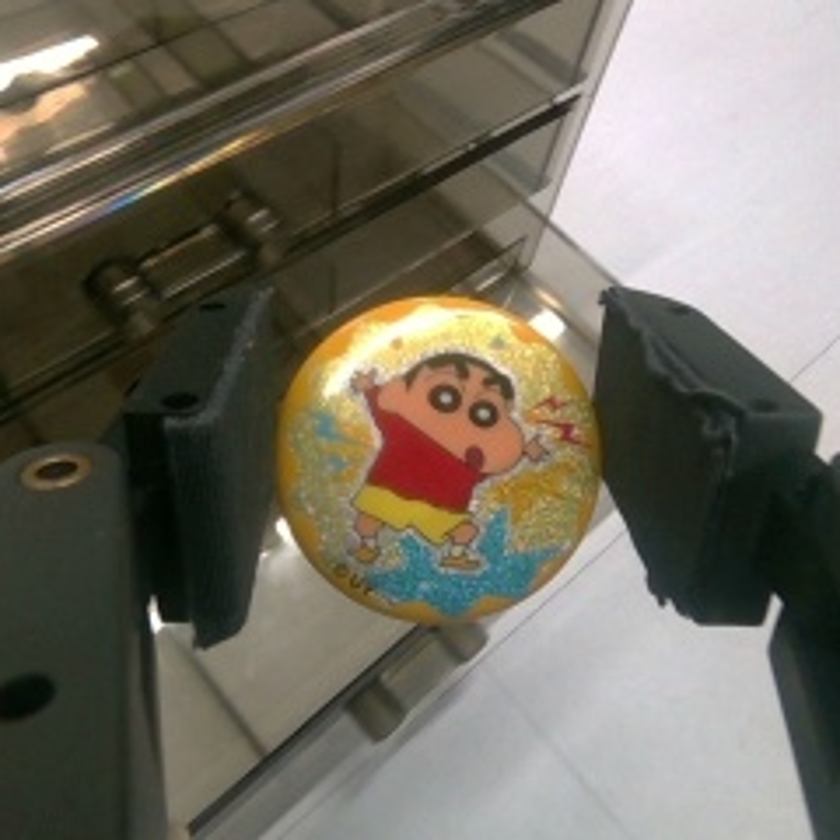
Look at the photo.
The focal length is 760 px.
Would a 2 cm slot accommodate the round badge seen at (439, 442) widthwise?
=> No
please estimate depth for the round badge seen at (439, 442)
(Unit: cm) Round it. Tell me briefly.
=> Approximately 9 cm.
